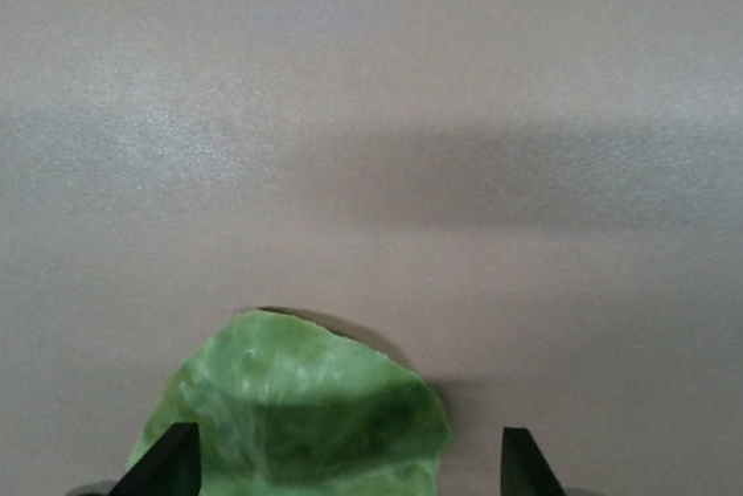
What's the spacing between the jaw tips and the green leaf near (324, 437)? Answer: Close to 1.0cm.
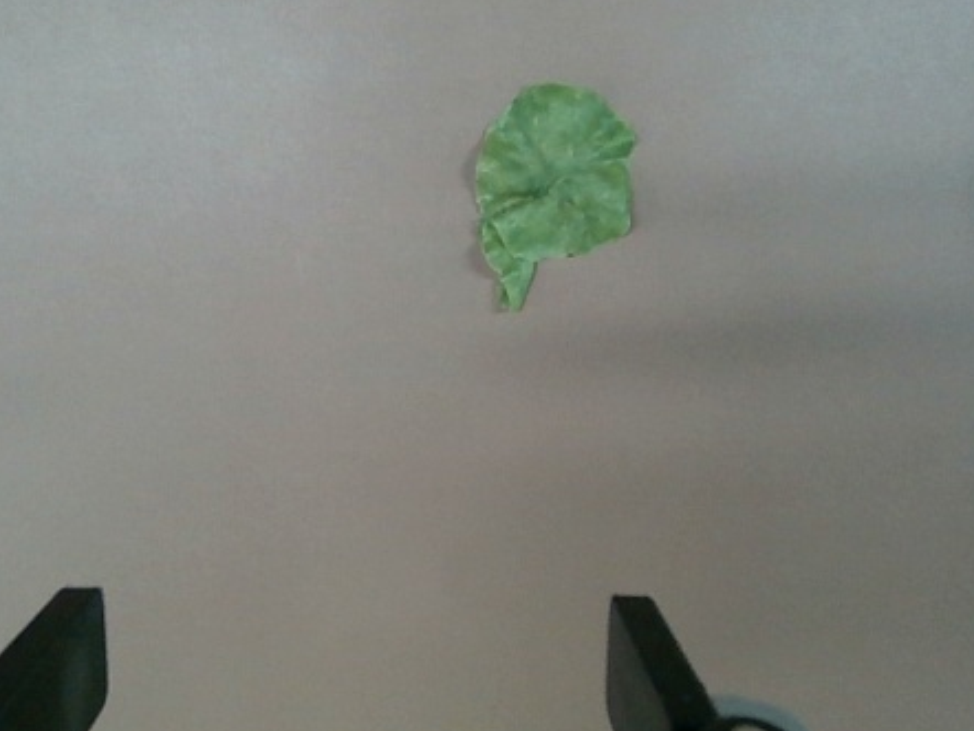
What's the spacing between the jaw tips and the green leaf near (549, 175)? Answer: Close to 42.5cm.
